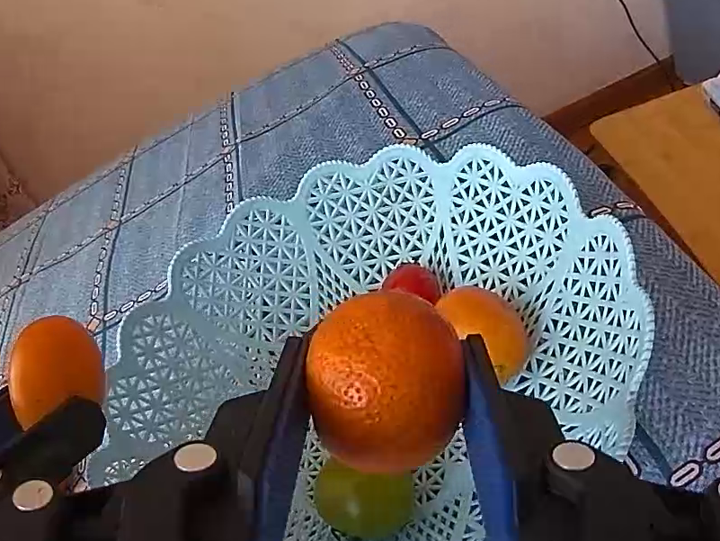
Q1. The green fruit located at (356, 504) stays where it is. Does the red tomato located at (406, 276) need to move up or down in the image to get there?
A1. down

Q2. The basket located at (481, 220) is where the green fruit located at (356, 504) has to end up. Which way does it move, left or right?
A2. right

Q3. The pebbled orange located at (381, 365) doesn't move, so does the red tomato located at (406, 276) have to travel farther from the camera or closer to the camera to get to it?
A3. closer

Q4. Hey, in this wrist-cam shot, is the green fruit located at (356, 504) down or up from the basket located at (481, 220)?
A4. down

